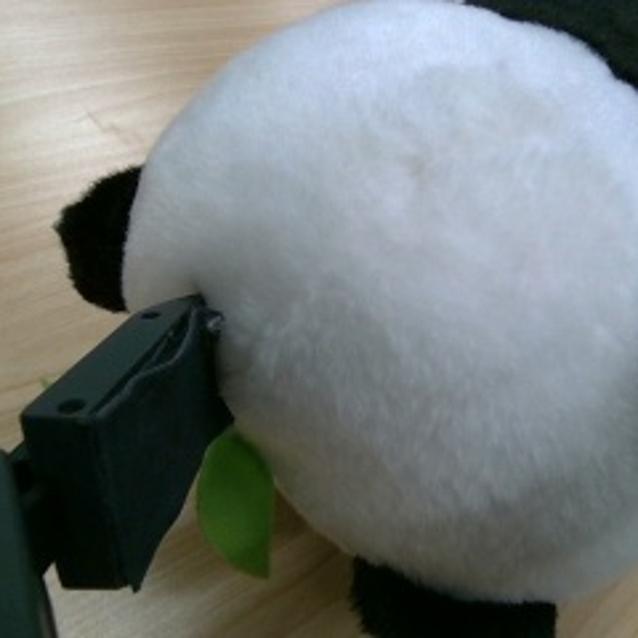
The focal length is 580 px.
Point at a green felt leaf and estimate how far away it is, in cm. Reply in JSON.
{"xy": [235, 501], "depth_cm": 11.5}
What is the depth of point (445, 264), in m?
0.088
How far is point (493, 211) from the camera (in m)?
0.090
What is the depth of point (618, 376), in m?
0.091
